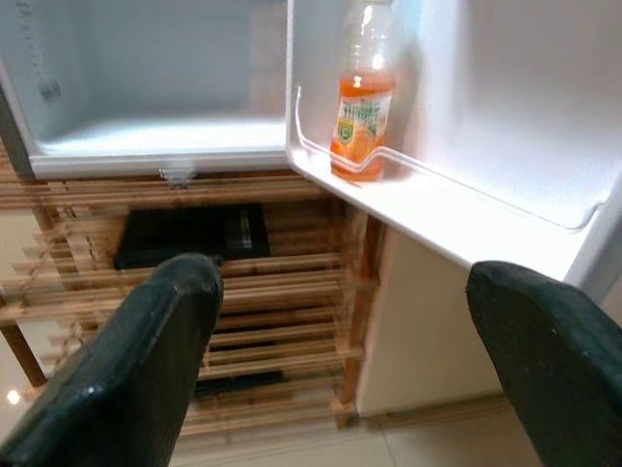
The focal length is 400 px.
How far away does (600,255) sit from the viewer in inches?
9.56

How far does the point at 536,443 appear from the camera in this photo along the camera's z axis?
0.077 metres

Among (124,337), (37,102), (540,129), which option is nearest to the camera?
(124,337)

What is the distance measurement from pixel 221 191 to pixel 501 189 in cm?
34.1

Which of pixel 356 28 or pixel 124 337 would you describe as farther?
pixel 356 28

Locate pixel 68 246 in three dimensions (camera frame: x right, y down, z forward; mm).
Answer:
(-460, 23, 719)

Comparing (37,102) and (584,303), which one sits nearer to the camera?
(584,303)

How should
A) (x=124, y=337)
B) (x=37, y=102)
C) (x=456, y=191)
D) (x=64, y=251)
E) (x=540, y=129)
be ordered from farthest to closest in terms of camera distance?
(x=64, y=251) > (x=37, y=102) > (x=456, y=191) > (x=540, y=129) > (x=124, y=337)

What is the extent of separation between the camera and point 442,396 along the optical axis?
881 millimetres

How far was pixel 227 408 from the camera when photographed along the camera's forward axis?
862 mm

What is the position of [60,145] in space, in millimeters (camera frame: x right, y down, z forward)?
(-346, -119, 523)

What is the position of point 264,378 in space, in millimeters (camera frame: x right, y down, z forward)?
(-114, 317, 858)

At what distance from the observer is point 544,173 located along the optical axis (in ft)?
0.981

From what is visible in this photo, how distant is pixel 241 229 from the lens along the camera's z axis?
0.720 metres

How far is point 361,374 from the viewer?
2.637 ft

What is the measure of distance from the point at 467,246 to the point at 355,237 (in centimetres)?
37.4

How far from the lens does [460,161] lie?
0.360 m

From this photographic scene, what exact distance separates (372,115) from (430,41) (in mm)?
80

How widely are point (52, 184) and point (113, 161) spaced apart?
0.288 feet

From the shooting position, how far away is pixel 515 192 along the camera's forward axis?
32.3cm

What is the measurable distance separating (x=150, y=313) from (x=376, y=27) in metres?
0.337

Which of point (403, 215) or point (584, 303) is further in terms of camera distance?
point (403, 215)
